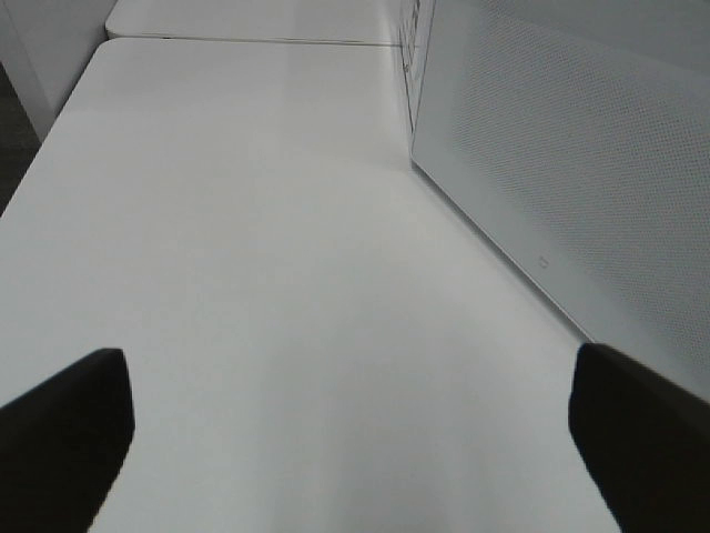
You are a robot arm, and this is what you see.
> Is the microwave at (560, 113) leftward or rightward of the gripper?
Right, judging by the image.
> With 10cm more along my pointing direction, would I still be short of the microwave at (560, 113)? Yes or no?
yes
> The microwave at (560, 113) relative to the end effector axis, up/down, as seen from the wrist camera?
Shift 2.5cm up to line up.
